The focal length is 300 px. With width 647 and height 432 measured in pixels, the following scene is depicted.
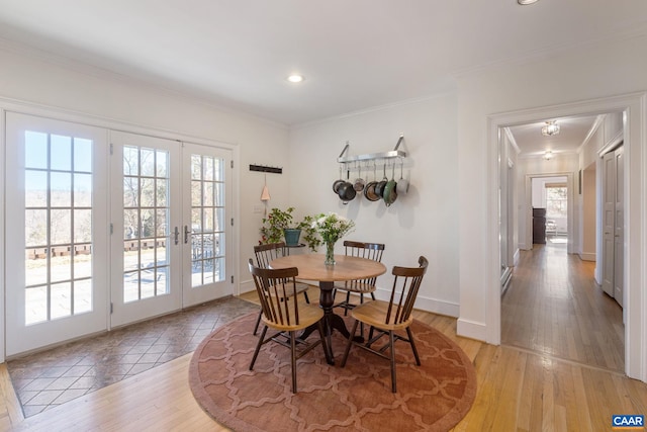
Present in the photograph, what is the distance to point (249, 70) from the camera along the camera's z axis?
301 centimetres

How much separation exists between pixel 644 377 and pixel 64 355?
4.77 m

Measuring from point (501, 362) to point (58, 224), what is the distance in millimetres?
4242

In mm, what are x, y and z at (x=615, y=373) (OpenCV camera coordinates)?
(2315, 1252, 2342)

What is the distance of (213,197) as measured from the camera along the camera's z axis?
4.12m

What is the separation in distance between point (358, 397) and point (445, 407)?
57 cm

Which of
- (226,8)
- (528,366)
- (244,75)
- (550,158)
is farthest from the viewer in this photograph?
(550,158)

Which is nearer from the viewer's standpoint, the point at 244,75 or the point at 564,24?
the point at 564,24

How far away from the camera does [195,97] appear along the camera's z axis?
3781mm

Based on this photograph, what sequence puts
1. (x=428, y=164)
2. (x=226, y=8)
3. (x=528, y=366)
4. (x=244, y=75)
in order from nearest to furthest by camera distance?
(x=226, y=8), (x=528, y=366), (x=244, y=75), (x=428, y=164)

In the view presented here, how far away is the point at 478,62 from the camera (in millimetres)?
2795

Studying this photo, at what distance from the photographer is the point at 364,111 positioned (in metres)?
4.27

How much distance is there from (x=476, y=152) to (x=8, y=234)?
433 centimetres

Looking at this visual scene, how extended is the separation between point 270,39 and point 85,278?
2929mm

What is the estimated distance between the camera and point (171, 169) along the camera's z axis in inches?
143

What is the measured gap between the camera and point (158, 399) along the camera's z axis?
81.0 inches

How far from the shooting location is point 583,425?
1.80 metres

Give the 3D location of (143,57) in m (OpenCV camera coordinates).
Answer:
(-1.68, -1.48, 2.74)

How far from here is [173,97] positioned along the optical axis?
3.62 meters

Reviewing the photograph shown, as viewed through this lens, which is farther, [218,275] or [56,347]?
[218,275]

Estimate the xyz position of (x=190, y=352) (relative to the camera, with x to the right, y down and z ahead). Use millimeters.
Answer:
(-1221, 1253, 2709)

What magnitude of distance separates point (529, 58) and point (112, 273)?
15.1ft

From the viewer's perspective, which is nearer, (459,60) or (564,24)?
(564,24)
